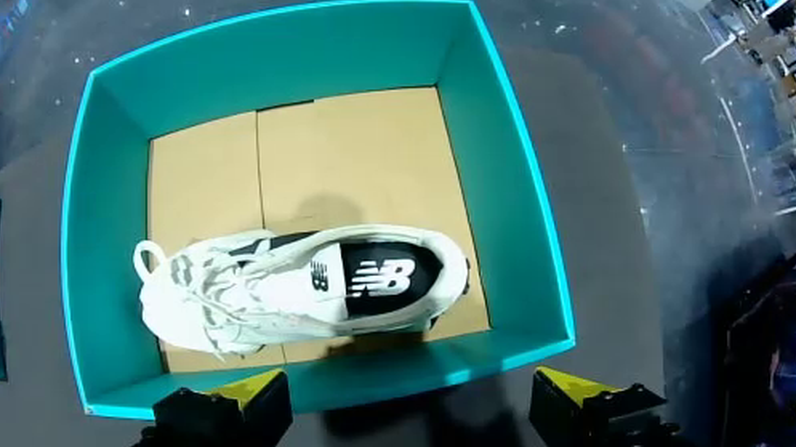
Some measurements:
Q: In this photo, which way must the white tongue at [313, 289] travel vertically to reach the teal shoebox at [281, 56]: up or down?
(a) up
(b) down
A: a
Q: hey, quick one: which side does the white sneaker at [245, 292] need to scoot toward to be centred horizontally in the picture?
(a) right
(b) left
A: a
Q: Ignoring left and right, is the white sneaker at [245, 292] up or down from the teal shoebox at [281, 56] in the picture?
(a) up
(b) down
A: b
